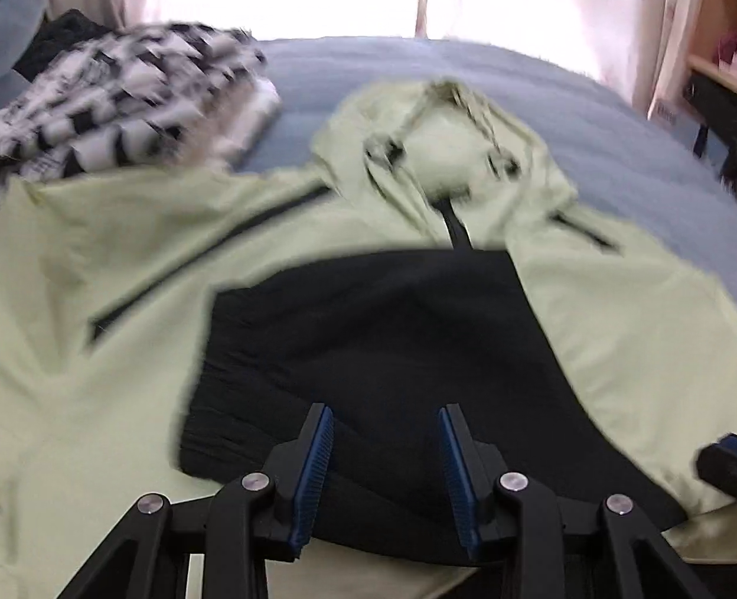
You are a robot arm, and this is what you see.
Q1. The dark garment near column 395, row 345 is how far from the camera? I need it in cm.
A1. 17.1 centimeters

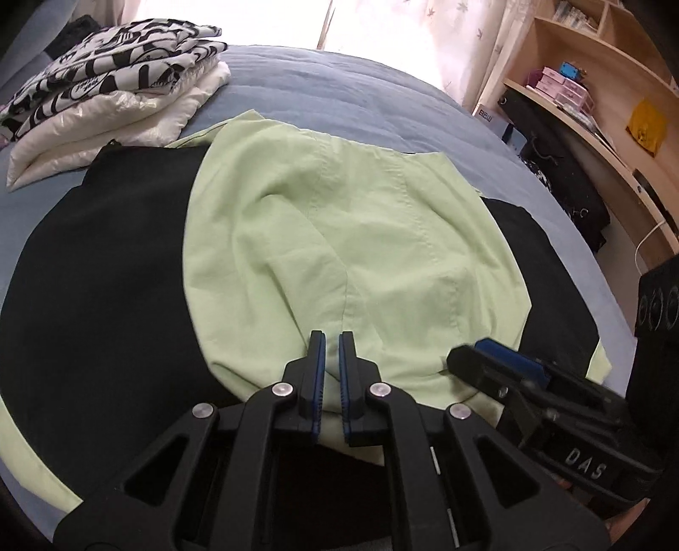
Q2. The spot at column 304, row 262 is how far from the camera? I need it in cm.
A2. 14.6 centimeters

